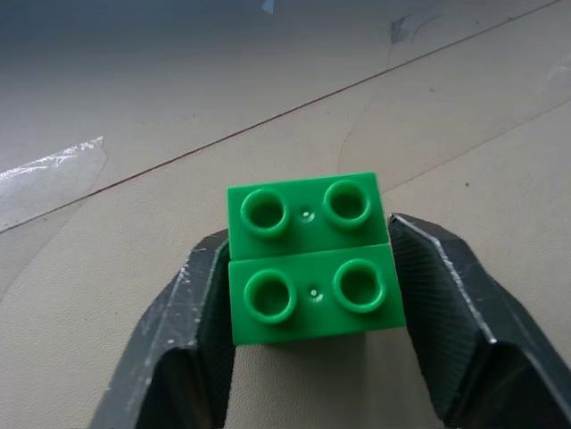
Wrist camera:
How far is the studded green cube at <312, 273> from where the picture was taken in inches? Round it. 3 in
